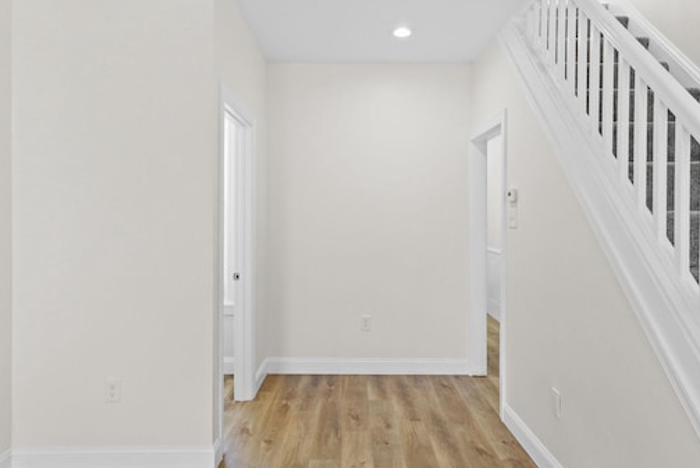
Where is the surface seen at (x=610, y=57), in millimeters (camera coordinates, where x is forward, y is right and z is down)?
(2082, 1042, -706)

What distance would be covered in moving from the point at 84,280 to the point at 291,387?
182 centimetres

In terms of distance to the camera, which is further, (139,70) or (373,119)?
(373,119)

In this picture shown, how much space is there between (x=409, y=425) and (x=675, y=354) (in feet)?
6.01

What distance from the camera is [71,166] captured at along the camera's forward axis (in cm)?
244

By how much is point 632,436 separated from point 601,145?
111cm

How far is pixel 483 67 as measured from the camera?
376 centimetres

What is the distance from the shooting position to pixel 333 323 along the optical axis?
414cm

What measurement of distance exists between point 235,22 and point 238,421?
2.38 meters

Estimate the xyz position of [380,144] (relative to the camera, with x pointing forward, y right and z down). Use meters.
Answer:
(4.12, 0.24, -0.72)

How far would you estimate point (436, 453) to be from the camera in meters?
2.73

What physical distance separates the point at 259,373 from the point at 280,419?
0.69 meters

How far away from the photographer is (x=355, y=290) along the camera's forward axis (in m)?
4.15

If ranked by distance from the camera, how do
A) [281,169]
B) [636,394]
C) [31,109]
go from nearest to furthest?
[636,394] < [31,109] < [281,169]

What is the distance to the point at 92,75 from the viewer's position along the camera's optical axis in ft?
8.02

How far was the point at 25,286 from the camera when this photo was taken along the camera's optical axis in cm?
244

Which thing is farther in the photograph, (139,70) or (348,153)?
(348,153)

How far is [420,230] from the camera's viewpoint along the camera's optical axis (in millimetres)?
4145

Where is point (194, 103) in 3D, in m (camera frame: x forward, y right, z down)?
(2.49, -0.76, -0.64)

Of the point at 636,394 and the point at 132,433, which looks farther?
the point at 132,433

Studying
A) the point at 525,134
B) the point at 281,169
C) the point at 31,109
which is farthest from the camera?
the point at 281,169

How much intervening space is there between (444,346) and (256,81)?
2502 mm

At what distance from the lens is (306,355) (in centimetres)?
415
